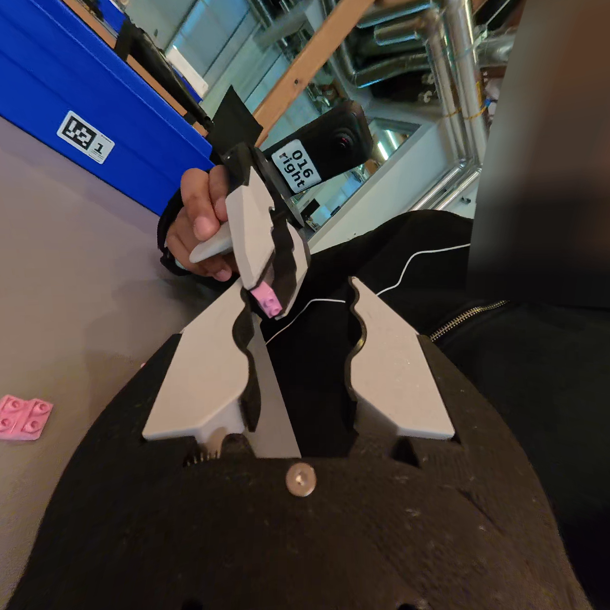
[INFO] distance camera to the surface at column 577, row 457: 0.166 m
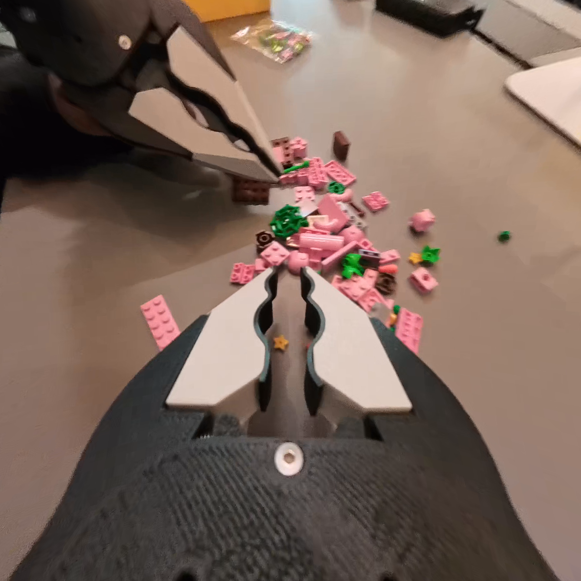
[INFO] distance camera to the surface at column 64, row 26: 0.130 m
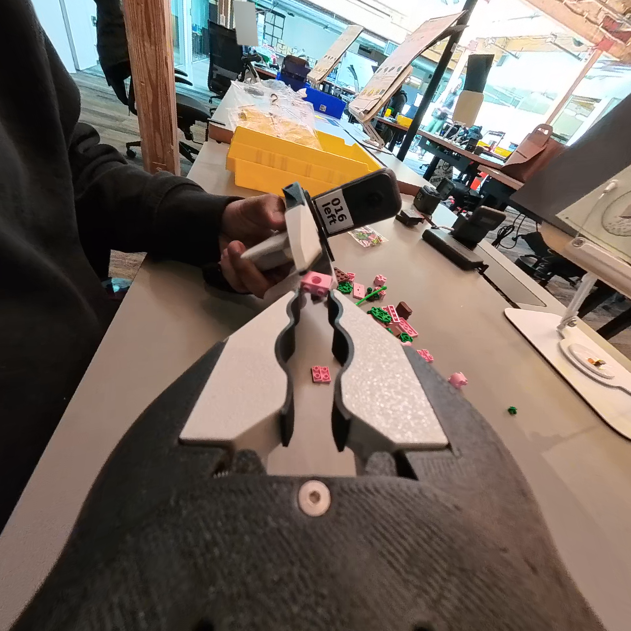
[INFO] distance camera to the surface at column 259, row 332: 0.100 m
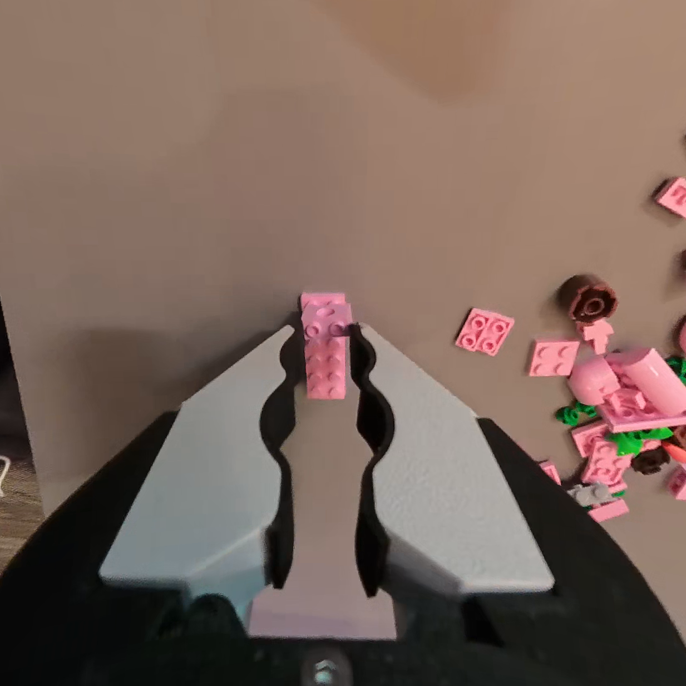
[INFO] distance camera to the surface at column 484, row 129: 0.141 m
